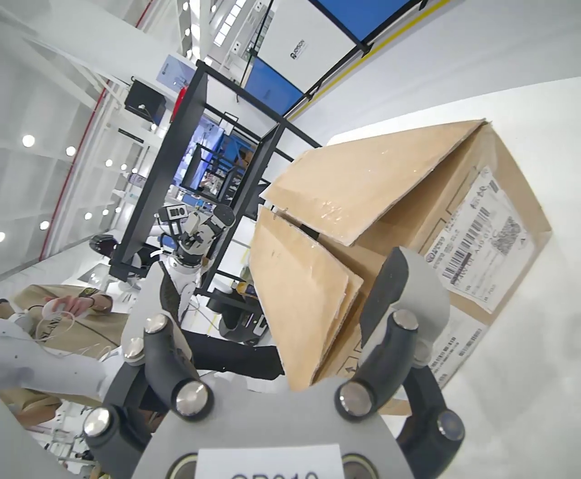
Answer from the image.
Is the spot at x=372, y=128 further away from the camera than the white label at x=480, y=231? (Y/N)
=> Y
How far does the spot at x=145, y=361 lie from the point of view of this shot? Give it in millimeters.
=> Roughly 69 millimeters
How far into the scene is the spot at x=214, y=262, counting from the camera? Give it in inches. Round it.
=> Roughly 34 inches
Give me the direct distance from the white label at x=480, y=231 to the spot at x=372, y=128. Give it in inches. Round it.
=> Roughly 19 inches
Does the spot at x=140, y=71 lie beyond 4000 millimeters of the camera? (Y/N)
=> N
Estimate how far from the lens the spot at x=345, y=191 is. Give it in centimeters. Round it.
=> Roughly 19 centimeters
